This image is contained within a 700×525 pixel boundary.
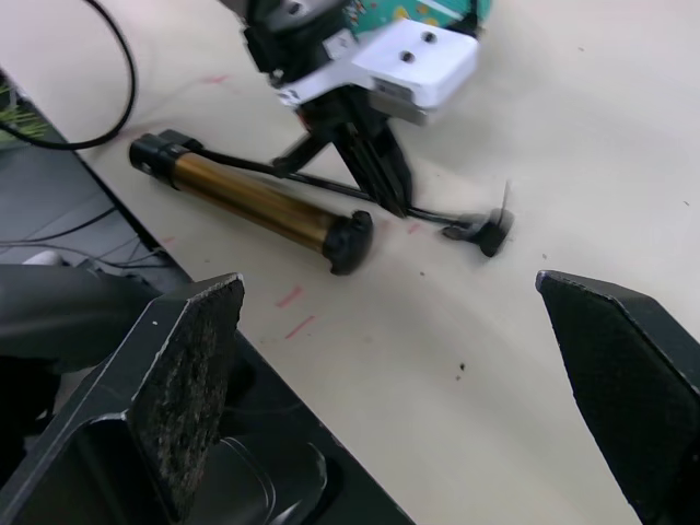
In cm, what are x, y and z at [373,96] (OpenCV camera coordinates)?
(1.2, -7.8, 20.9)

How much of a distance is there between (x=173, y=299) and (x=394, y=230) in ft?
0.770

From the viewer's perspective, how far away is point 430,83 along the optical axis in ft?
0.612

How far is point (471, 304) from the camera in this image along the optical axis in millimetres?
274

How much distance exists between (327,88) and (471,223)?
0.133 meters

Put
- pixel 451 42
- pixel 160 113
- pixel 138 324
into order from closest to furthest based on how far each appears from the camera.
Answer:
pixel 138 324, pixel 451 42, pixel 160 113

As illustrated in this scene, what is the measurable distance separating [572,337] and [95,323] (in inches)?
17.37

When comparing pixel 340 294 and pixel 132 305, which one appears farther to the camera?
pixel 132 305

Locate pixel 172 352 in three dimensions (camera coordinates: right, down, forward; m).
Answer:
(-0.027, 0.015, 0.066)

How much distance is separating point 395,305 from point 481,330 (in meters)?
0.056

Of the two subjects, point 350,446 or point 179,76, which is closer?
point 350,446

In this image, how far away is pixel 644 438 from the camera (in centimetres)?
6.7

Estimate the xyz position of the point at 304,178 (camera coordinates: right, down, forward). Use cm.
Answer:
(-3.3, -5.7, 31.6)

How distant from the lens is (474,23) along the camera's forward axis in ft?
0.961

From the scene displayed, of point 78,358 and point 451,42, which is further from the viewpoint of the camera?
point 78,358

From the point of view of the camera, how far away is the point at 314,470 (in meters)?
0.464

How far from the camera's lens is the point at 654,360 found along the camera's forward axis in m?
0.065

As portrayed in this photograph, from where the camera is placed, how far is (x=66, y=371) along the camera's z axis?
406 millimetres

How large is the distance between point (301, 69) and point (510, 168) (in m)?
0.185

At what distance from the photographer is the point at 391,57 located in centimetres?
20.0

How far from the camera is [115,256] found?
1.103 metres

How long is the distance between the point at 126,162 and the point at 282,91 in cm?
16.7

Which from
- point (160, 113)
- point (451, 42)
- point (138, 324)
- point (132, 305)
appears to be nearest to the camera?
point (138, 324)
